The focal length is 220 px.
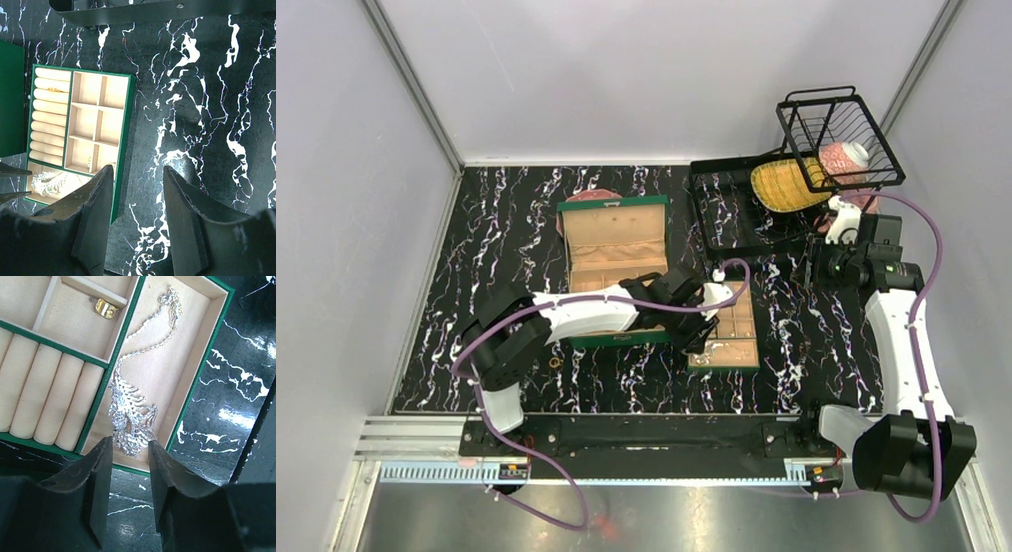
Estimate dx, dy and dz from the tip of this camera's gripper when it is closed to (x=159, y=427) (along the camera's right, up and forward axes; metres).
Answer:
(0.022, 0.010, 0.039)

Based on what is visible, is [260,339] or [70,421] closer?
[70,421]

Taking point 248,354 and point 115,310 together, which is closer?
point 115,310

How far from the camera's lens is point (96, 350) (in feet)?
0.530

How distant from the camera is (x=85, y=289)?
0.146 meters

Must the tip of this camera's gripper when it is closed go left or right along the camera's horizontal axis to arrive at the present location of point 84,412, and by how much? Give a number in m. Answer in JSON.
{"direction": "left", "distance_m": 0.033}

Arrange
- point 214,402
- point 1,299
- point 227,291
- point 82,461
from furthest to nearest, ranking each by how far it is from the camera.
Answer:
point 214,402 > point 227,291 > point 1,299 > point 82,461

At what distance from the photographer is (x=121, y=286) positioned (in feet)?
0.520

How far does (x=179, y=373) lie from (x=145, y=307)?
0.057 meters

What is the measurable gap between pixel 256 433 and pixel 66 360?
194 mm

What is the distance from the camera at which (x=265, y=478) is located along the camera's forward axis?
24.2 centimetres

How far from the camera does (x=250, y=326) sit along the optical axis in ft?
0.665

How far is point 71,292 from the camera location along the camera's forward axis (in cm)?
15.0

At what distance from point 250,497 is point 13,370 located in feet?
0.478

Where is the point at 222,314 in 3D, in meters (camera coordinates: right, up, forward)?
(0.063, 0.074, 0.167)

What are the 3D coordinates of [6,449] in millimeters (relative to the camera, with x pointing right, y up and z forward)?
(-98, -26, 164)

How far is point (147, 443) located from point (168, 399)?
4.0 centimetres

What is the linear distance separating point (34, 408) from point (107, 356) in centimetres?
5.9

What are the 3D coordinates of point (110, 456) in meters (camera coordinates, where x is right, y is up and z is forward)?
(-0.015, -0.023, 0.120)

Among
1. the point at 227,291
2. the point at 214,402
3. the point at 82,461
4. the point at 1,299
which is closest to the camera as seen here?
the point at 82,461

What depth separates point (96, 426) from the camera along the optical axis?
0.563 ft

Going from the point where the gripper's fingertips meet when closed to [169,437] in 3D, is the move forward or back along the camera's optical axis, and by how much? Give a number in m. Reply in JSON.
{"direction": "forward", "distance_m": 0.027}

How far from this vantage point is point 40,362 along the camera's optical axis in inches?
5.53

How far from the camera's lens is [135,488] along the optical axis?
20.1 centimetres

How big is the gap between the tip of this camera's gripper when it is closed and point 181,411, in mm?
51
